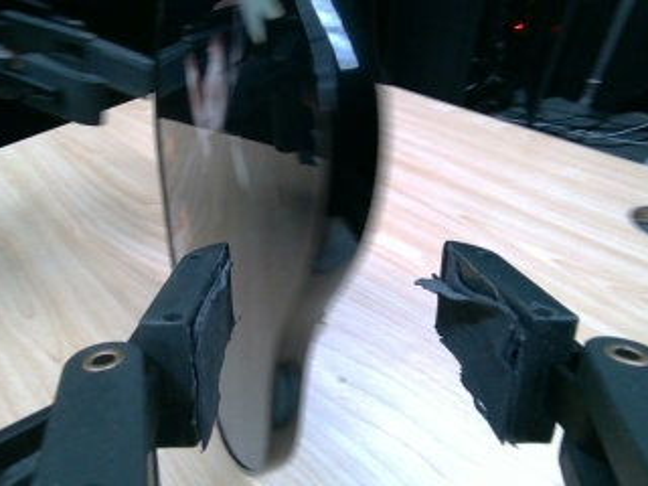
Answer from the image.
Distance to pixel (462, 148) exceeds distance to pixel (626, 231) by how much (m)? Just the number. Answer: 0.096
Find the distance between pixel (620, 357) and pixel (100, 262). I need it in m. Just the number. Answer: 0.333
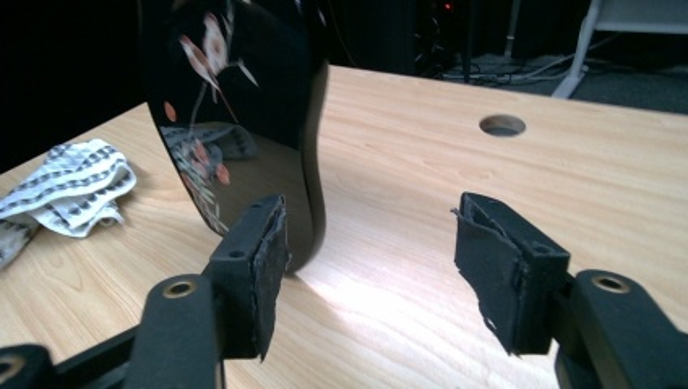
Find the distance between pixel (674, 230) and pixel (281, 151). I need it in m. Just the number. Answer: 0.297
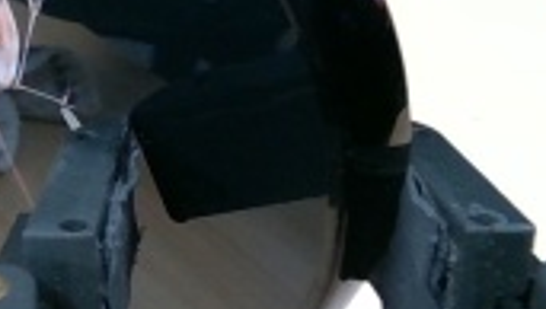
Find the distance between pixel (330, 141) and pixel (30, 301). I need it in m. Just the number. Answer: 0.039
